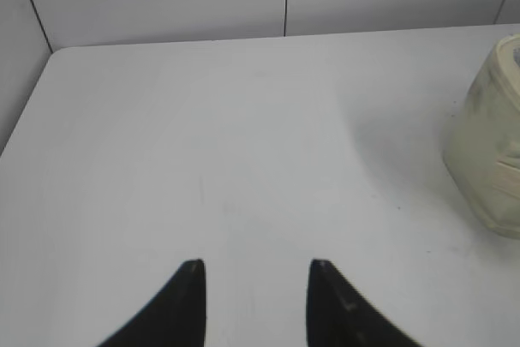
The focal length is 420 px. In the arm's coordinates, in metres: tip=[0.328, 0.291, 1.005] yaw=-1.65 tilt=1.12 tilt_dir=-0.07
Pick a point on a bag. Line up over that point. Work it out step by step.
Bag: at (489, 146)
Where the gripper would land: below the picture
Offset right in the picture ≈ 0.208 m
Offset up in the picture ≈ 0.223 m
Picture right, in the arm's axes = (cos(yaw), sin(yaw)) = (cos(-1.65), sin(-1.65)) = (-0.079, -0.997)
Picture up, in the arm's axes = (-sin(yaw), cos(yaw)) = (0.997, -0.079)
Move = offset right * picture right + offset up * picture up = 0.208 * (-0.079, -0.997) + 0.223 * (0.997, -0.079) = (0.206, -0.225) m
Target = tip + move = (0.328, 0.291) + (0.206, -0.225) = (0.534, 0.066) m
Distance to move = sqrt(0.206^2 + (-0.225)^2) = 0.305 m
Lined up before the move (within 0.02 m)? 0.305 >= 0.02, so no
